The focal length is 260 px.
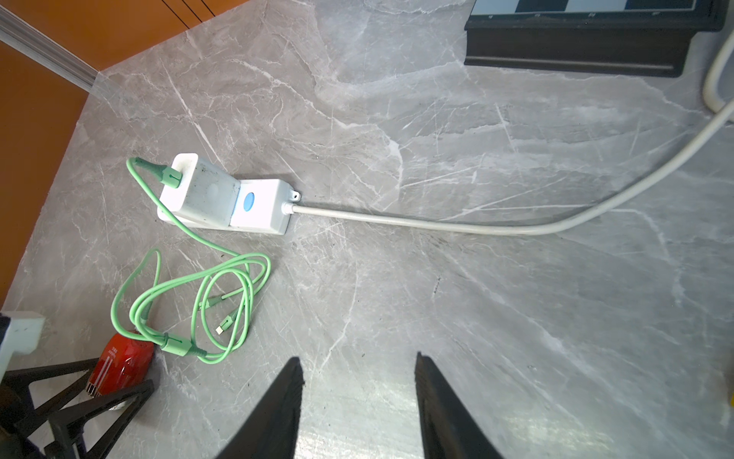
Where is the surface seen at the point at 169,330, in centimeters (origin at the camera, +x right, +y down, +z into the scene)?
(-22.3, 11.7, 30.4)

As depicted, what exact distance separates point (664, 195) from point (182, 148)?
539 millimetres

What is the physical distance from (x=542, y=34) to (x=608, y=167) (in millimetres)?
113

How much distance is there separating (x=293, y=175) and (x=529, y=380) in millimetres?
276

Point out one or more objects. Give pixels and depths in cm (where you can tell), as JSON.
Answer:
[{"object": "single white charger block", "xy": [202, 191], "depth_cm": 24.5}, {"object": "power strip", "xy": [262, 206], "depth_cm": 26.6}, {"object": "white cord", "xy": [477, 228]}]

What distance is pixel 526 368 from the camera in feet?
0.581

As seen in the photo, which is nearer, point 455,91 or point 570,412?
point 570,412

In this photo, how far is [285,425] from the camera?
7.6 cm

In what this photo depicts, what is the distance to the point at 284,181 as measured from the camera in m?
0.276

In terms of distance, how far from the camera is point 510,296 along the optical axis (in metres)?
0.192

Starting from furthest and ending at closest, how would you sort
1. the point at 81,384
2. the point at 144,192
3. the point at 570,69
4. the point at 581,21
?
1. the point at 144,192
2. the point at 81,384
3. the point at 570,69
4. the point at 581,21

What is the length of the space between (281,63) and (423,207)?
11.66 inches

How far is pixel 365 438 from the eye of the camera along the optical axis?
200 millimetres

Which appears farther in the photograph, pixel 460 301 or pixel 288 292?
pixel 288 292

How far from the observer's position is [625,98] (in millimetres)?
200

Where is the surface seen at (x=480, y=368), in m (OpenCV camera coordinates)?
(0.088, 0.098, 0.186)

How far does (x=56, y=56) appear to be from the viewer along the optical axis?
0.584 metres

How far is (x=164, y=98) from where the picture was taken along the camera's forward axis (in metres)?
0.463
